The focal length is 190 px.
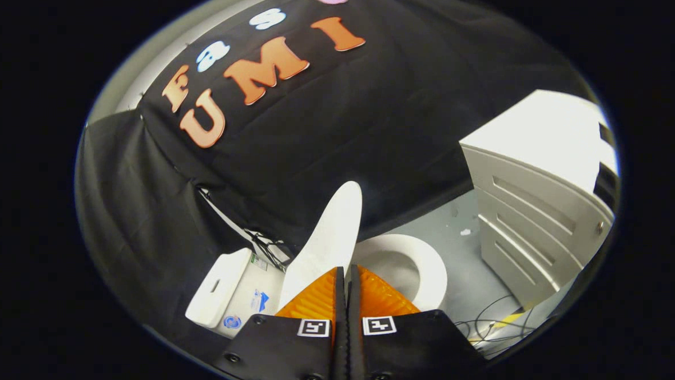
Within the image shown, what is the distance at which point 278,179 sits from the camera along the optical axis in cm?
107.3

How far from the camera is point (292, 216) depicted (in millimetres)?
1230

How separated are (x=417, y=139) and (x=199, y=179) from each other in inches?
57.24

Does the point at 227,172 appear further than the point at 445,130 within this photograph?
Yes

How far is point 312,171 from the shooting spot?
1037 mm

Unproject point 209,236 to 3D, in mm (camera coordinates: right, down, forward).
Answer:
(-857, 348, 1003)

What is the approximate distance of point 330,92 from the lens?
0.803 m

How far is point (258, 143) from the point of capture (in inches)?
37.38

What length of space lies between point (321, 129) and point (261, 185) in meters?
0.537

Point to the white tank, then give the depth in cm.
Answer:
(217, 288), 38.9 cm

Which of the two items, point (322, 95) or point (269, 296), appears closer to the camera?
point (269, 296)

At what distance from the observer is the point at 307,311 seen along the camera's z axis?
0.264ft

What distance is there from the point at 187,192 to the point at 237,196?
0.401m

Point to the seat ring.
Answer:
(432,269)

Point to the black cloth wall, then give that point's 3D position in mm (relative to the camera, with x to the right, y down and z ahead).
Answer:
[375,117], at (187, -422, 864)

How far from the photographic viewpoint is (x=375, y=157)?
3.215 ft

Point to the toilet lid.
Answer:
(332,237)

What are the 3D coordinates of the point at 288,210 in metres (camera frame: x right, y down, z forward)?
(-0.327, 0.152, 1.201)

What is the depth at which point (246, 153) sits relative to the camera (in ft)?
3.212

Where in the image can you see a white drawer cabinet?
(537, 220)

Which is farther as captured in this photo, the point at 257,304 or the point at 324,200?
the point at 324,200

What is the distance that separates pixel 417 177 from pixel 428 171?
0.264ft
